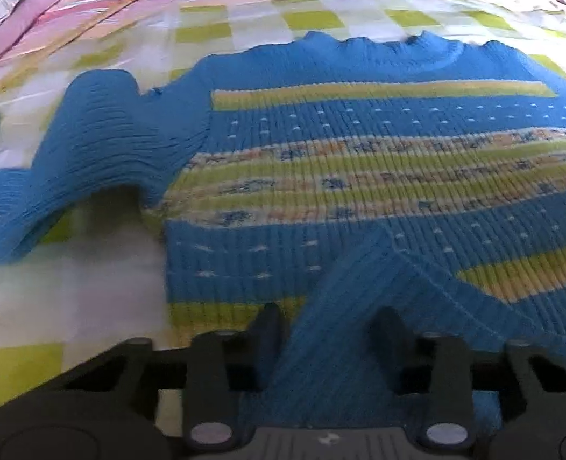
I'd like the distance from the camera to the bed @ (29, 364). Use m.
0.158 meters

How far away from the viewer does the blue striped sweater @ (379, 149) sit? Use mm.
233 millimeters

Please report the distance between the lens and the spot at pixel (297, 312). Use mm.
166 millimeters

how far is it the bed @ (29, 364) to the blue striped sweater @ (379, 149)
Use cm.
22.7 centimeters

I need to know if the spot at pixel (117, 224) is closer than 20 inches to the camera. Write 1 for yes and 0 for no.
1

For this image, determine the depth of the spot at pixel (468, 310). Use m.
0.153 meters

